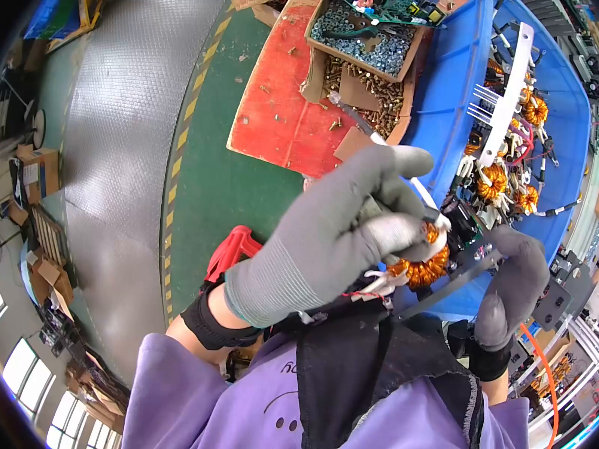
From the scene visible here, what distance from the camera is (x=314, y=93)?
0.352 meters

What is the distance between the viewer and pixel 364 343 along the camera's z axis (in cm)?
17.1

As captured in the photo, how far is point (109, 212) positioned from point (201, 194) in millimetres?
851

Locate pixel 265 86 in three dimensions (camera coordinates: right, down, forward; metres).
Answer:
(-0.065, -0.247, 0.354)

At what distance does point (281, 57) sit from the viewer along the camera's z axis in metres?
0.330

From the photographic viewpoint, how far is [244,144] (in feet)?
1.307

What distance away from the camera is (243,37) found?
856 mm

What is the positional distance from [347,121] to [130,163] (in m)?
1.397

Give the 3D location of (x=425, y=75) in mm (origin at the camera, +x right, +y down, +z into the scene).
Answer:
(237, -288, 322)

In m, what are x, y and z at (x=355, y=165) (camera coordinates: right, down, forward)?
(0.031, -0.033, 0.123)

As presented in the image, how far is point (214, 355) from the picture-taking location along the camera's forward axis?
218 millimetres

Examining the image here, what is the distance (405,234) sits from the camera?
0.401ft

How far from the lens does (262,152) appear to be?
0.405 metres

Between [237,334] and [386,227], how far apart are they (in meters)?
0.154

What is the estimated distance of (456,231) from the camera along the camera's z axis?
0.863 ft

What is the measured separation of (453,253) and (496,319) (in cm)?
13.6
